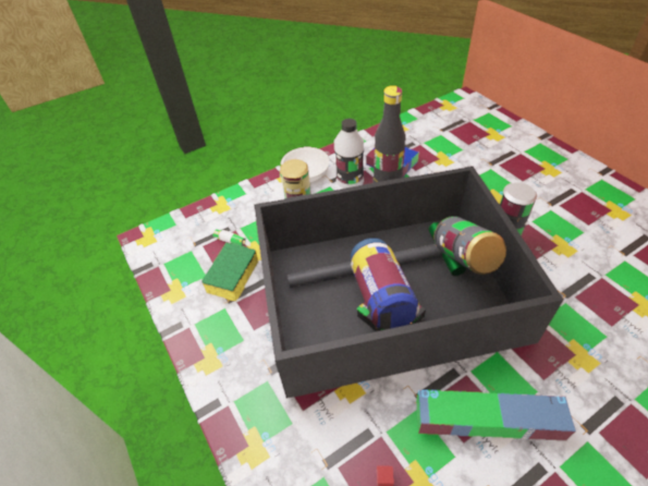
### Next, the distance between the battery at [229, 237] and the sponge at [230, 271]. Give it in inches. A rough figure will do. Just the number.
4

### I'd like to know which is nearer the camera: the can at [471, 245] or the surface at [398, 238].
can at [471, 245]

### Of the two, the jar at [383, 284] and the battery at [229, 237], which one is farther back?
battery

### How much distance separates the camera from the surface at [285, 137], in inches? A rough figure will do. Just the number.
95

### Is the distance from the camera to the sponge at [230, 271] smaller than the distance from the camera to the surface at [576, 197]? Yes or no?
yes

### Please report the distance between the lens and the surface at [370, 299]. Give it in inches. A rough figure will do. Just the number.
26

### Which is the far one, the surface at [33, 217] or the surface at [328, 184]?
surface at [33, 217]

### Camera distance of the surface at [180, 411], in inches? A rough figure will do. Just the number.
57

